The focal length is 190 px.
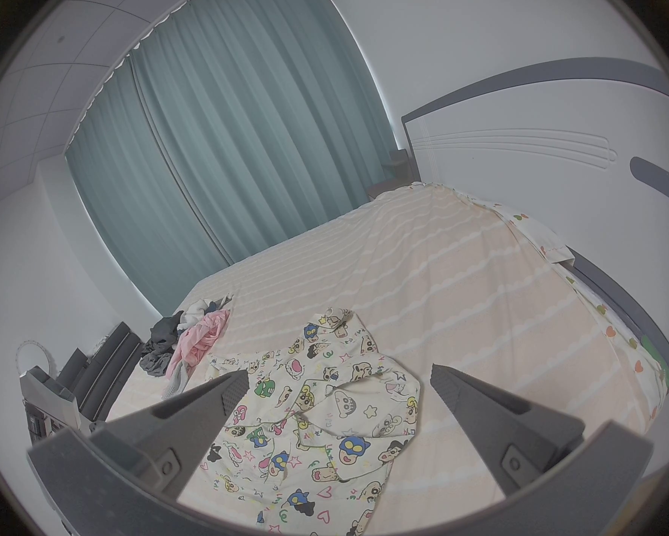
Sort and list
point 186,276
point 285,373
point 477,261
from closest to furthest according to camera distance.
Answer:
point 477,261, point 285,373, point 186,276

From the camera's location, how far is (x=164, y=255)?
1.641 metres

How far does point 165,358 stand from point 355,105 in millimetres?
1916

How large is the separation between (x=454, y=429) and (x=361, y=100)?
5.790 ft

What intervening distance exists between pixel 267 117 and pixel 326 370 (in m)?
1.599

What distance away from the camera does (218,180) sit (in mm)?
1371

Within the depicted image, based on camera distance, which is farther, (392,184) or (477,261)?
(392,184)

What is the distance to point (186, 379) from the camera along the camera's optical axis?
50.8 centimetres

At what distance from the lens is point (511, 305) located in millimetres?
261

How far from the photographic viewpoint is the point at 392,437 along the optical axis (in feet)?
0.692

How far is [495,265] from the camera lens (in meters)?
0.321

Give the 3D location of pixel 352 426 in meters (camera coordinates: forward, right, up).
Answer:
(0.269, 0.030, -0.264)

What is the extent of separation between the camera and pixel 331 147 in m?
1.344

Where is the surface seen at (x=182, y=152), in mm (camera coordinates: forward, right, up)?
(1207, -1246, 956)

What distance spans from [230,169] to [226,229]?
0.522 metres

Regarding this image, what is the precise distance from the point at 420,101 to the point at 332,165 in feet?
2.573

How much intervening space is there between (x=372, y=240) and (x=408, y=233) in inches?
6.46

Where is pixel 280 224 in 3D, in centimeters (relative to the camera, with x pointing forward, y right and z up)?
(159.3, -45.2, 37.0)

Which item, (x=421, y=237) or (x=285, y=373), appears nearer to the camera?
(x=285, y=373)

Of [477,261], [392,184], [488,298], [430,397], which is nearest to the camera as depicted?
[430,397]

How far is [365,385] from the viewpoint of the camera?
1.040ft

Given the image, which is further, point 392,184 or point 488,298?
point 392,184

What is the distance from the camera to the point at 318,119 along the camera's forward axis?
1227mm
